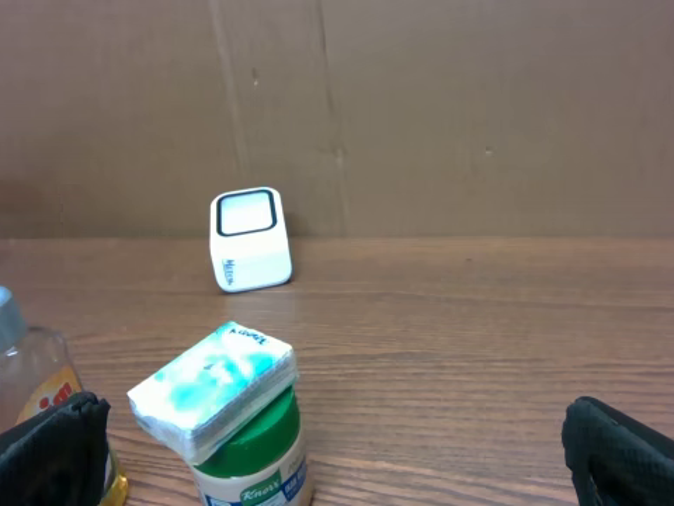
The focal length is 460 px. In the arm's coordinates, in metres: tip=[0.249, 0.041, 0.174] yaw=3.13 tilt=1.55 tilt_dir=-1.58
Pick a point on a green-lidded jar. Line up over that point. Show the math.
Green-lidded jar: at (253, 475)
Spot straight below the gripper: below the image
Error right in the image ≈ -0.061 m
Error up in the image ≈ 0.089 m
Image right, in the arm's axes = (cos(yaw), sin(yaw)) = (cos(3.13), sin(3.13)) = (-1.000, 0.012)
Image up, in the arm's axes = (-sin(yaw), cos(yaw)) = (-0.012, -1.000)
Move = error right * image right + error up * image up = -0.061 * (-1.000, 0.012) + 0.089 * (-0.012, -1.000) = (0.060, -0.090) m
New position = tip + move = (0.249, 0.041) + (0.060, -0.090) = (0.309, -0.049) m
Length of the move = sqrt(0.060^2 + (-0.090)^2) = 0.108 m
Lined up to begin with (within 0.02 m)? 0.108 >= 0.02, so no
